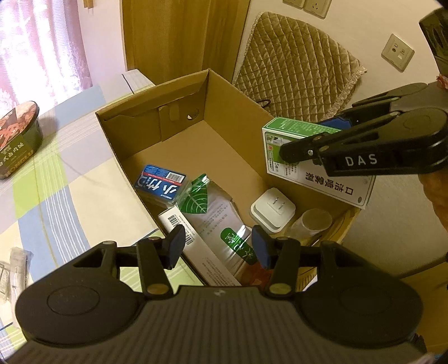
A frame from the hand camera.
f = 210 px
Along the camera's viewing axis, the quilted chair cushion near column 294, row 73 is 59.8 cm out.
Measured in 3D, the distance from the white barcode box near column 202, row 253 to the open cardboard box near column 151, row 103 is 23.9 cm.
In camera coordinates, pixel column 309, row 58 has a depth of 53.3 cm.
